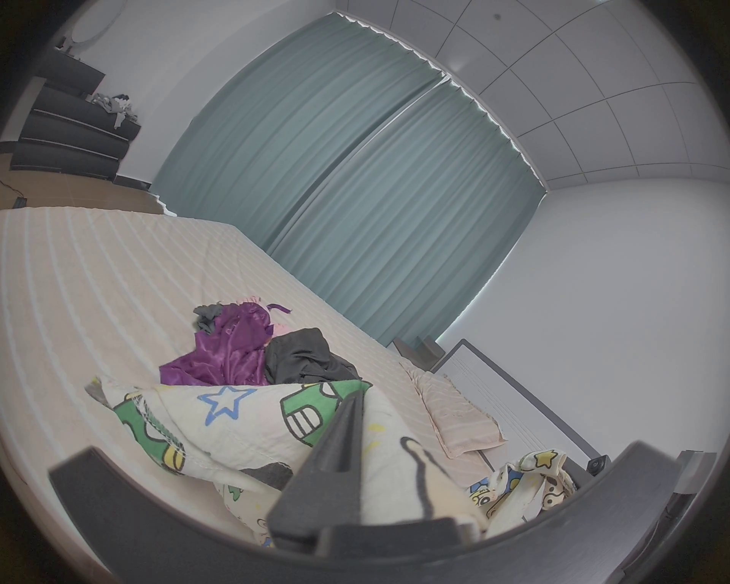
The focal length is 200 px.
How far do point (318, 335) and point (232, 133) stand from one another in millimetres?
1976

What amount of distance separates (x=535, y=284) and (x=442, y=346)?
98.9 cm

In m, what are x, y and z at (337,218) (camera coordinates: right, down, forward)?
(-0.215, -0.597, 1.529)

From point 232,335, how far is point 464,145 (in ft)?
7.34

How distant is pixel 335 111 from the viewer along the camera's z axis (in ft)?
4.28

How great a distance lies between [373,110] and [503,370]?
2276mm

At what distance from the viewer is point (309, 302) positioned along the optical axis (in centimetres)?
112.2

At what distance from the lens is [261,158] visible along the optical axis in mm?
1345

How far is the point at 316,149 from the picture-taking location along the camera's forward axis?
1.38 meters

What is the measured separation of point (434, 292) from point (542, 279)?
3.106 feet

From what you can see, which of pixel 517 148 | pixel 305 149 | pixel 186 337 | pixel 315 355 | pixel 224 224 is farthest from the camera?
pixel 517 148

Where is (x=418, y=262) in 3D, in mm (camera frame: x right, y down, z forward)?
(483, -260, 1685)

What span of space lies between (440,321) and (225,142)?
2653mm

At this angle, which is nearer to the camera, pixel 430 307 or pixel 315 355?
pixel 315 355

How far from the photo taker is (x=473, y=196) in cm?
159.1

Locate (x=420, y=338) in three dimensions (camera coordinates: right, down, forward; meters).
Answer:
(0.573, 0.466, 1.899)

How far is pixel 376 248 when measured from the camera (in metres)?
1.62

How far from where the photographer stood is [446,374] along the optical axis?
1441mm

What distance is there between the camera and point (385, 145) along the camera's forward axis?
141.8cm

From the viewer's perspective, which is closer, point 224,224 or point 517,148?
point 224,224

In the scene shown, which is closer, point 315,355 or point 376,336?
point 315,355

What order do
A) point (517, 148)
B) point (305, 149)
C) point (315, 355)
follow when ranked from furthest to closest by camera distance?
point (517, 148) > point (305, 149) > point (315, 355)

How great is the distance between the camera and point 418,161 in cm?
148.0
